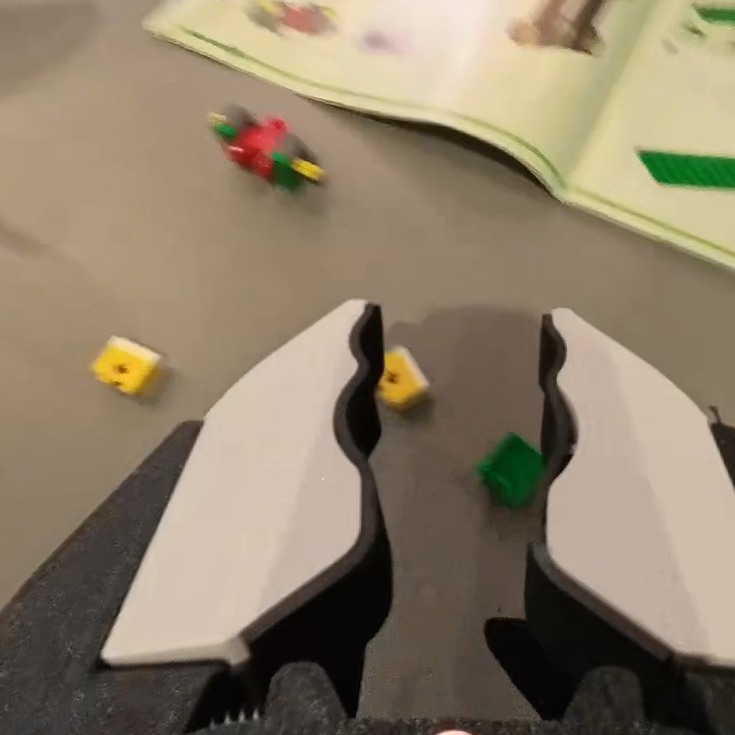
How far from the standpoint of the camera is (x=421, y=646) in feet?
0.571

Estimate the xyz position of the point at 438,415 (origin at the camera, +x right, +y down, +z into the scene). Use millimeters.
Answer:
(25, 16, 198)

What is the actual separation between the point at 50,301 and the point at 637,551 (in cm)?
21.9

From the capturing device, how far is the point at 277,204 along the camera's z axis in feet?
0.772

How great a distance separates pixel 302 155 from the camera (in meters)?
0.226

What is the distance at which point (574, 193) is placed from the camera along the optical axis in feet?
0.723

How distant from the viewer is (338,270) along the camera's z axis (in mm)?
222

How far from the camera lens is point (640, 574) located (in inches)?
2.60

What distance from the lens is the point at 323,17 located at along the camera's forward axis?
0.877 ft

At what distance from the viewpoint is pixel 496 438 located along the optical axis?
193 millimetres

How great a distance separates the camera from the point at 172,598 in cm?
7.2

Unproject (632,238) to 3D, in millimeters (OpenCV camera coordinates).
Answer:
(102, -49, 213)

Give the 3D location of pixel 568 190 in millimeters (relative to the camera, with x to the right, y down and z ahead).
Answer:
(79, -69, 221)
